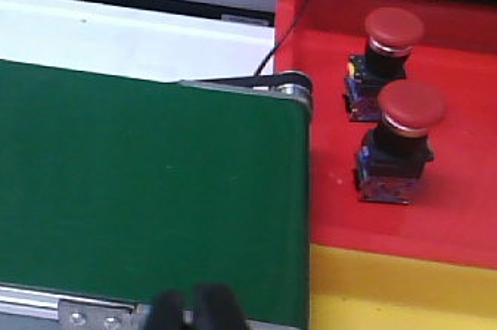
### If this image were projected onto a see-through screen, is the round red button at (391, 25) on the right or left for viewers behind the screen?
left

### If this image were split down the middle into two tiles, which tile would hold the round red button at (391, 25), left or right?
right

